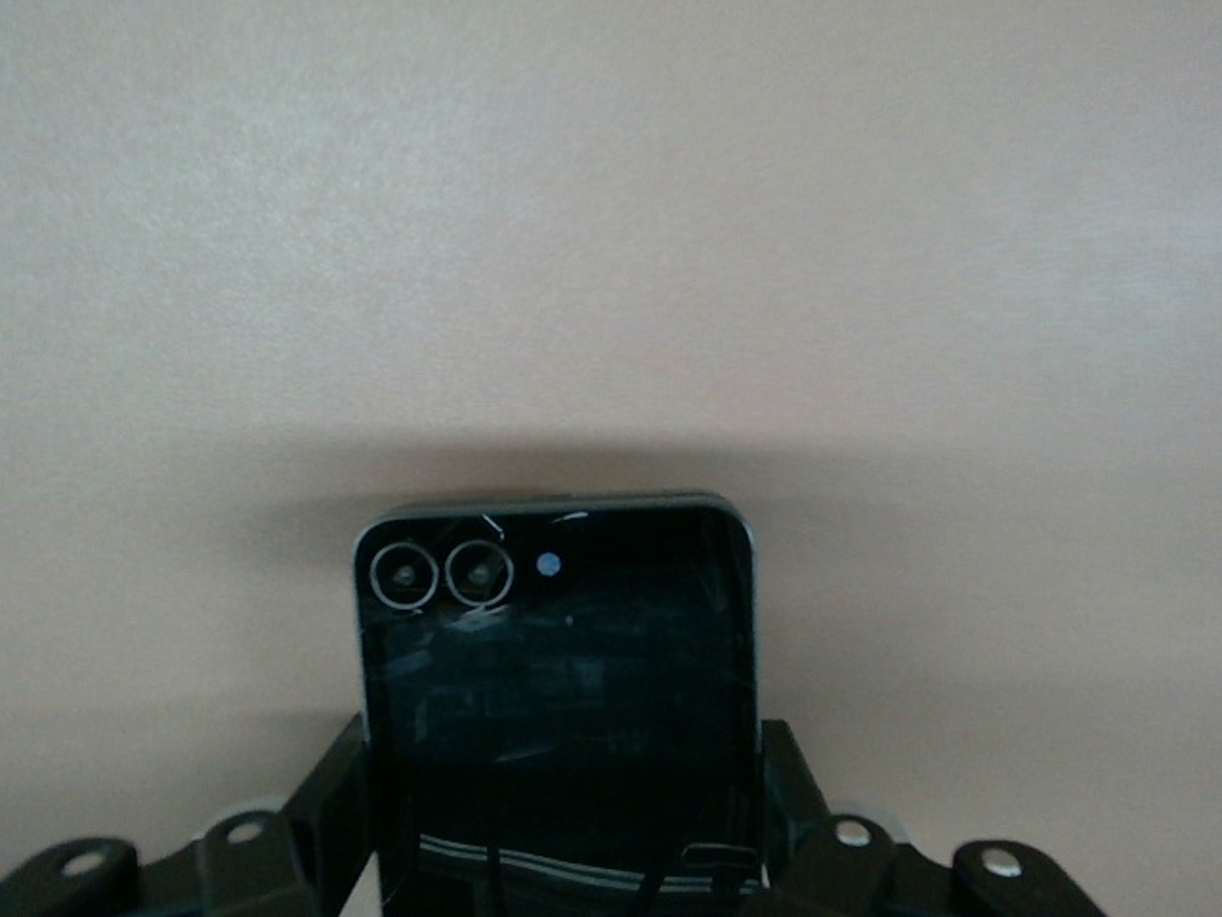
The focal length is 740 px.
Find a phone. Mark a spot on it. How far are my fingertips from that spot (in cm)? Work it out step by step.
Where the fingertips would meet: at (570, 746), depth ≈ 16.4 cm
Phone: at (558, 648), depth ≈ 13.1 cm
Forward = object depth − fingertip depth = 13.1 − 16.4 = -3.3 cm
Right of the fingertips ≈ 0.0 cm
Down from the fingertips ≈ -3.0 cm
Total distance = √(forward² + right² + down²) = √((-3.3)² + 0.0² + (-3.0)²) = 4.5 cm
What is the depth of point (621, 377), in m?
0.166
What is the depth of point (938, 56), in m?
0.165
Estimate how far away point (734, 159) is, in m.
0.162
